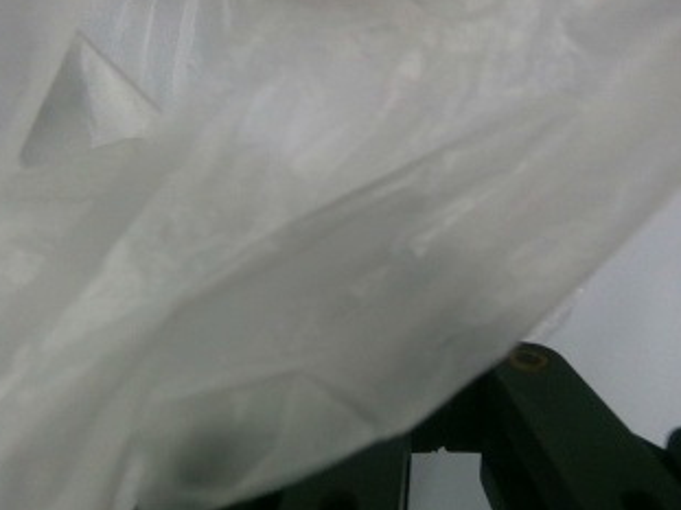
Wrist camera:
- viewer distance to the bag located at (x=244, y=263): 14 cm
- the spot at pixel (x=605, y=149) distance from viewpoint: 15 cm
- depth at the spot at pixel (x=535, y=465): 5 cm
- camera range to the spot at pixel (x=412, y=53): 15 cm
